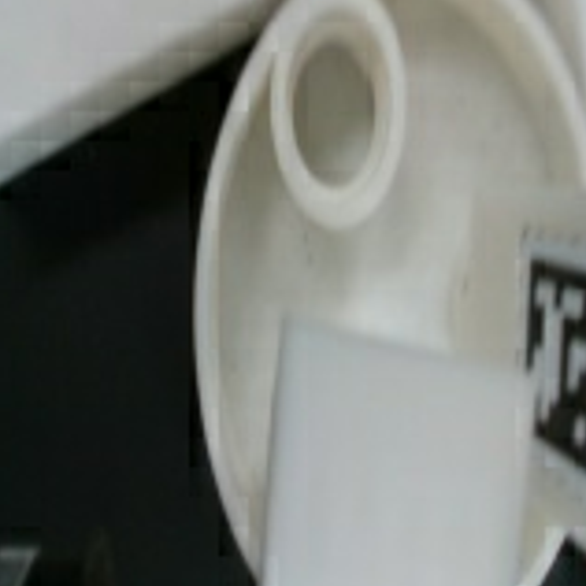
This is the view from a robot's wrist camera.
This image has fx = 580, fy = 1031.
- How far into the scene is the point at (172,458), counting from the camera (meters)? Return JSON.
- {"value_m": 0.172}
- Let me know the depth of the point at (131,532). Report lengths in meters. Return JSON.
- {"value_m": 0.173}
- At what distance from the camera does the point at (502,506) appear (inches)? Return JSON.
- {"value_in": 3.0}
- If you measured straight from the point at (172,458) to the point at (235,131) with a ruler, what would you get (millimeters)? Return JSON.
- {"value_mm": 64}
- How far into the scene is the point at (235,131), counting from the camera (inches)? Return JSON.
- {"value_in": 5.4}
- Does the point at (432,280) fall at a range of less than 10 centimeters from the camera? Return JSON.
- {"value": false}
